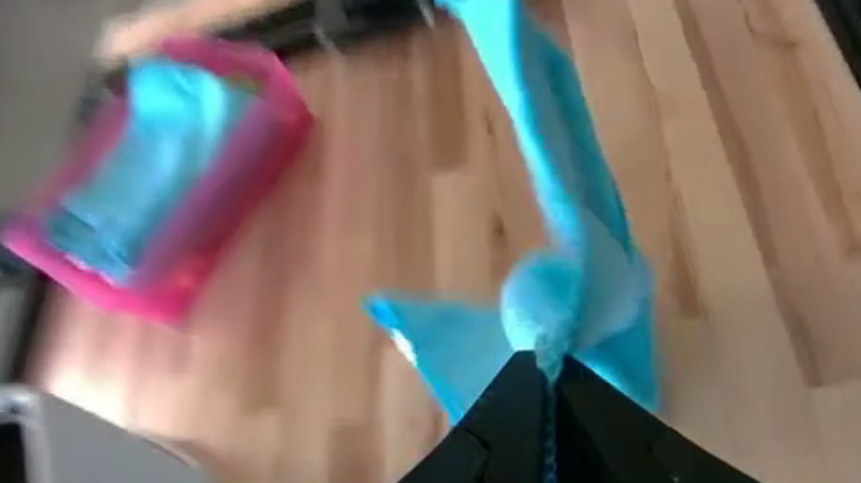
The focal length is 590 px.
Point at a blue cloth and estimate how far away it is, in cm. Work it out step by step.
Location: (101, 226)
Endpoints: (87, 267), (200, 69)
Span in pixels = √((200 − 87)² + (267 − 69)²) = 228 px
Physical span ≈ 19.5 cm
Distance = focal length × physical span / span in pixels = 590 × 19.5 / 228 = 50.5 cm
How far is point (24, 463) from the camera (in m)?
0.331
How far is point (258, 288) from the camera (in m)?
0.493
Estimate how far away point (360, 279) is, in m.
0.464
